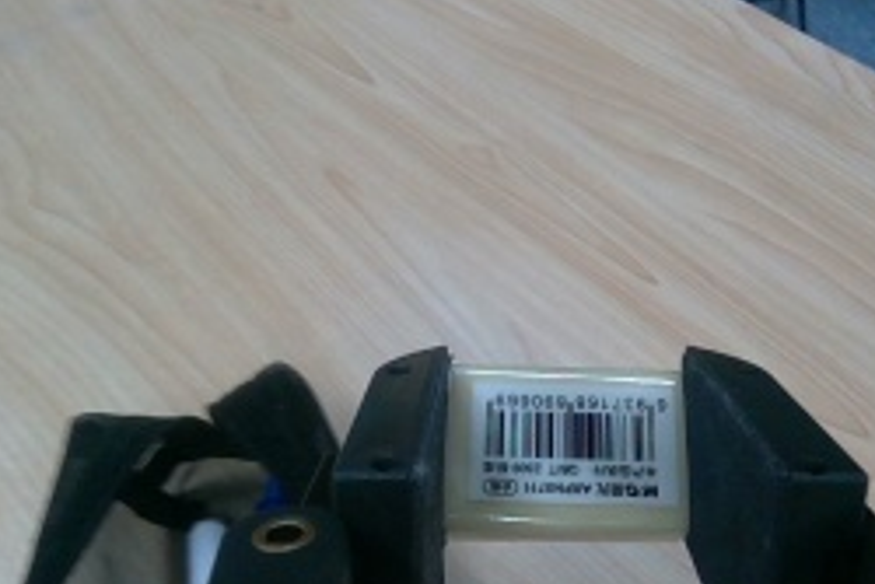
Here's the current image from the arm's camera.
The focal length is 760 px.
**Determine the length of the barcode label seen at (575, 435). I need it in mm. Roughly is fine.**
28 mm

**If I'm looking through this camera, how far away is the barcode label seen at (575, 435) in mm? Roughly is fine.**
105 mm

